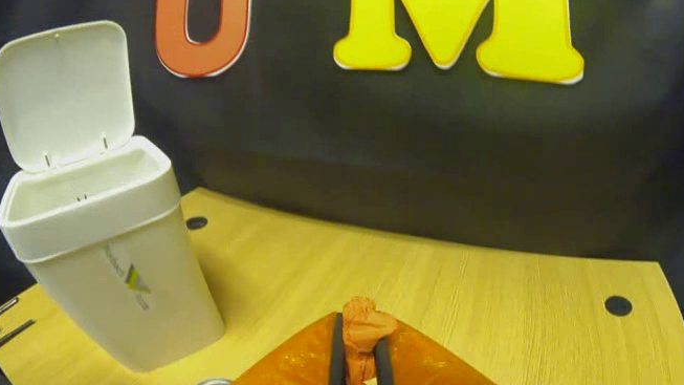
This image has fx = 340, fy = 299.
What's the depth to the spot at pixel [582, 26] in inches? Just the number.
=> 12.3
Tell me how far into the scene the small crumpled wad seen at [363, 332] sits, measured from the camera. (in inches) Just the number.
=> 4.9
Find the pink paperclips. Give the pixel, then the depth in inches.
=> No pink paperclips in view
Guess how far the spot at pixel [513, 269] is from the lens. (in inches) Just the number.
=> 20.1
